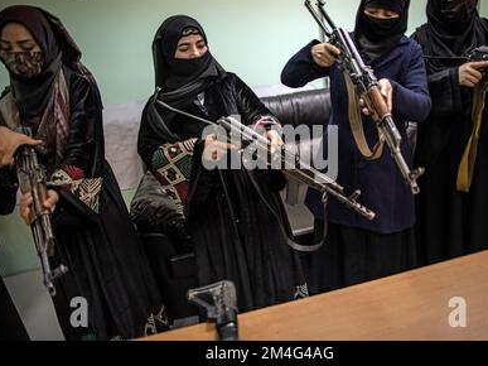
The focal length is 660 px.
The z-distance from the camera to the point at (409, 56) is 7.9 ft.
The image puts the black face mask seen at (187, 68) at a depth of 7.7 ft.
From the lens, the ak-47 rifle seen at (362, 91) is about 7.3 ft away.
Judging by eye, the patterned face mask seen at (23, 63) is 7.1 ft from the camera.
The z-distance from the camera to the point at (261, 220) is 8.1 ft.
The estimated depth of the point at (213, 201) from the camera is 7.9 ft.
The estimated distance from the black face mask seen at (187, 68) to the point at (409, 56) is 2.6 ft.
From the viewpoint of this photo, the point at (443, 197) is 9.1 ft away.
